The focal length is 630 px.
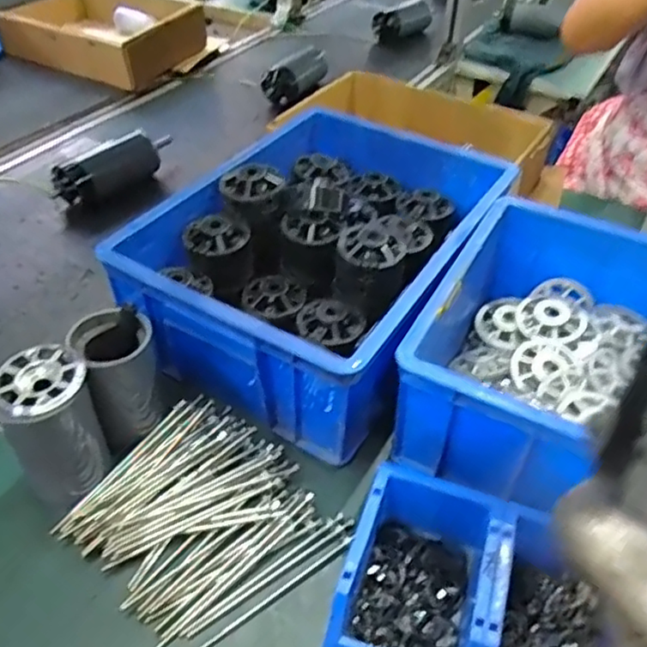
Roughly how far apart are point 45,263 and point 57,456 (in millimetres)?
382

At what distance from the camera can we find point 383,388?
26.00 inches

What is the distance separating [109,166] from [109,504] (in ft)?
2.011

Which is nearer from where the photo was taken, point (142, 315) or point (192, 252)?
point (142, 315)

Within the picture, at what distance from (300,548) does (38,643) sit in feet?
0.716

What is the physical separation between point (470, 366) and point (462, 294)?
0.089 metres

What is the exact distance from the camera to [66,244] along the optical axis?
2.997 feet

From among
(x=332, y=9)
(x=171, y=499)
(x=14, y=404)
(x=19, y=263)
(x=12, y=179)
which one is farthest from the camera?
(x=332, y=9)

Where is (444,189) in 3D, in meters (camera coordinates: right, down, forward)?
(0.158, -0.176, 0.820)

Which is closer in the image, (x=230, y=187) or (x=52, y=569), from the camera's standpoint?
(x=52, y=569)

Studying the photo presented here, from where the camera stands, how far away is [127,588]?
0.522 meters

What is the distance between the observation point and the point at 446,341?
691 mm

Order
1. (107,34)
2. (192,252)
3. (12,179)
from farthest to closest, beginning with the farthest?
(107,34), (12,179), (192,252)

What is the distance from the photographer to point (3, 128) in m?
1.283

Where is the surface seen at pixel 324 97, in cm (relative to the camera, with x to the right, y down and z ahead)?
(0.2, -39.5, 109.1)

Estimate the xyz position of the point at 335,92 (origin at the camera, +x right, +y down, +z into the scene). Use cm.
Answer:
(2.0, -40.3, 108.8)

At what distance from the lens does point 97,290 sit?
0.838 m

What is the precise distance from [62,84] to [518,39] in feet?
3.542

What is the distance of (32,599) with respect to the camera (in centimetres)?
51.7

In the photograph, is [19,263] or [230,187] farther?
[19,263]

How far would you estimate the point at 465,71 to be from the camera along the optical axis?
1484 millimetres

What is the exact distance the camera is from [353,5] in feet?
6.039

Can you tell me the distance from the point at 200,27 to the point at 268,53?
196 millimetres
